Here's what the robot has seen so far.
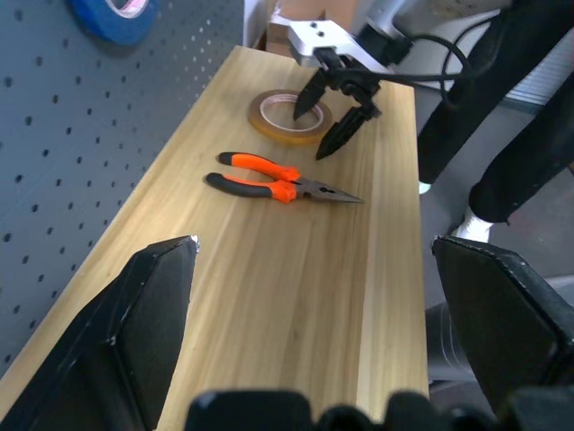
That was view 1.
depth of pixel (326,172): 40.2 centimeters
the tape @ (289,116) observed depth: 45.8 centimeters
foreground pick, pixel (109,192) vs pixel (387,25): Pixel (109,192)
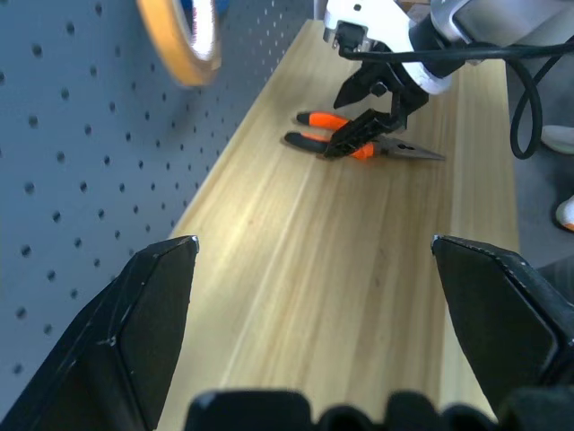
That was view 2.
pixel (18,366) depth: 19.9 centimeters
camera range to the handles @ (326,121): 38.5 centimeters
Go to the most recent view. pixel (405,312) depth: 26.3 centimeters
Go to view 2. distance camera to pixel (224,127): 36.8 centimeters
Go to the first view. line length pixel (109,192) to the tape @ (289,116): 24.5 centimeters
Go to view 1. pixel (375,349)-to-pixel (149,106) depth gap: 5.1 centimeters
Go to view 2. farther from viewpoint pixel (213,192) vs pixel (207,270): Pixel (213,192)
